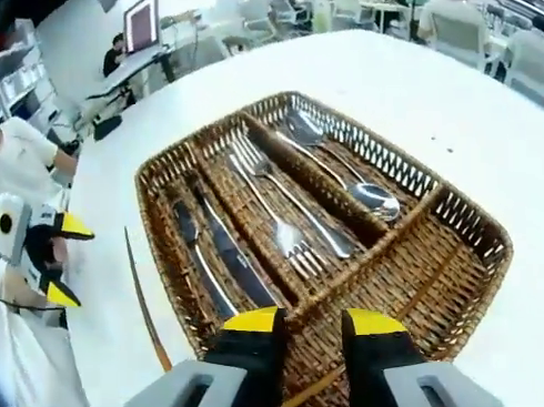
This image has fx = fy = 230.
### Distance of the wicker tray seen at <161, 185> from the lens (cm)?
Roughly 29.5cm.

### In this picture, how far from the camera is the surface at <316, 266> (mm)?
Roughly 191mm.

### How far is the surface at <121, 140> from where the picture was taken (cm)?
Roughly 46.3cm.

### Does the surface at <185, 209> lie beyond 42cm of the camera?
No.

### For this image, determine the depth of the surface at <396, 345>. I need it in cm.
Roughly 6.0cm.

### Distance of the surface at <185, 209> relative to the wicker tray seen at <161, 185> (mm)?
Roughly 66mm.

